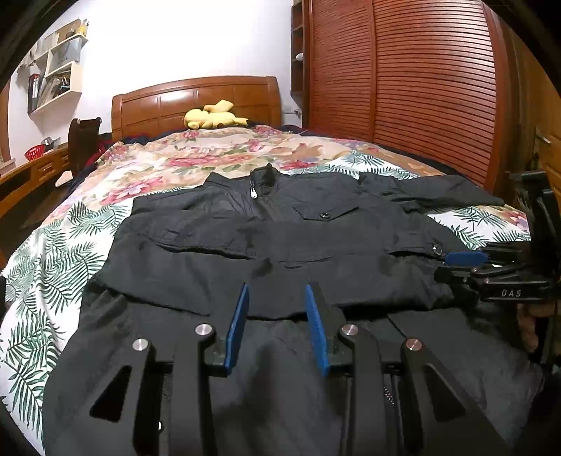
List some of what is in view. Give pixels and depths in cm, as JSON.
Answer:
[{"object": "slatted wardrobe", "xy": [414, 77], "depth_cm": 61.0}]

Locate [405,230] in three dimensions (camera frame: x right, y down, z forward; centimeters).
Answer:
(18.9, -0.5, 28.1)

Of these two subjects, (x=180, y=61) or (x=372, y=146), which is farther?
(x=180, y=61)

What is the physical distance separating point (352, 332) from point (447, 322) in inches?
6.05

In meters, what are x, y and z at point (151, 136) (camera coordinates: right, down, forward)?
(-0.957, -0.739, 1.299)

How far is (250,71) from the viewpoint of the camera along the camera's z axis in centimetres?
147.8

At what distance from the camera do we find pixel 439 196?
0.361 meters

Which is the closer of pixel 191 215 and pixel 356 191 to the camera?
pixel 191 215

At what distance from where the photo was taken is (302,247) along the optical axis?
26.6 centimetres

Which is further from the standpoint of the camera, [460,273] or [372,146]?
[372,146]

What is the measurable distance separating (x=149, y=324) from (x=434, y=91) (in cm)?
107.5

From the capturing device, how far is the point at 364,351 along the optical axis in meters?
0.063

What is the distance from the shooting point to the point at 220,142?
117.5 cm

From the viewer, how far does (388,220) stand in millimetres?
307

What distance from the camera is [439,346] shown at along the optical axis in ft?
0.400

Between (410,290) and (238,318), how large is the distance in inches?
6.61

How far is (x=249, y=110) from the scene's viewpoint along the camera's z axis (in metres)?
1.553

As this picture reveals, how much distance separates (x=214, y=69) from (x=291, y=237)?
6.017ft
